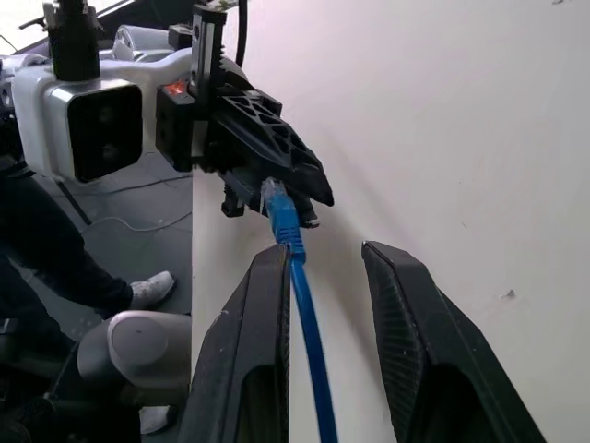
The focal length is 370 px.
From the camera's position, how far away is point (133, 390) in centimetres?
36.7

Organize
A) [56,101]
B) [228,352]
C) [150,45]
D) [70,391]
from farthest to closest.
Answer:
[70,391], [150,45], [56,101], [228,352]

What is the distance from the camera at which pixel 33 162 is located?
0.517 feet

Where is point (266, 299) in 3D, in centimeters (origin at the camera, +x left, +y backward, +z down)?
(0.5, -7.1, 1.5)

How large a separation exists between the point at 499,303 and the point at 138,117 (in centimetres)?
19.0

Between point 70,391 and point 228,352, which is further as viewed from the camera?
point 70,391

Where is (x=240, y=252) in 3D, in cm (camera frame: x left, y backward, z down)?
(3.4, -24.2, 2.0)

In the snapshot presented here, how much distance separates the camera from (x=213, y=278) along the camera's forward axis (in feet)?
0.77

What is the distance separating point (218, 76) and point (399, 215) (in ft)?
0.42

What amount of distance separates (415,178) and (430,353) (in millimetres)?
191

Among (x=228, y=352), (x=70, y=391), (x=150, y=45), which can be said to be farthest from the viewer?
(x=70, y=391)

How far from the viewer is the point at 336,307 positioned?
193 mm

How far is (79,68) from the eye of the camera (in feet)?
0.50

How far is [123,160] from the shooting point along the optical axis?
0.17m

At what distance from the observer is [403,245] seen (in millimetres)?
205

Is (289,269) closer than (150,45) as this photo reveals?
Yes

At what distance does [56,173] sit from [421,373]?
0.17m

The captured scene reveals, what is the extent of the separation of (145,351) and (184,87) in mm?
288

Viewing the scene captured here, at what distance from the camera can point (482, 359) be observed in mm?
60

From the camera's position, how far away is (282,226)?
0.13 meters

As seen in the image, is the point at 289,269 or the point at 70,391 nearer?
the point at 289,269

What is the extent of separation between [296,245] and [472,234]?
0.394ft

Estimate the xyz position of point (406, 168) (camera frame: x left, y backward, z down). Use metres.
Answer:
(-0.077, -0.243, -0.036)
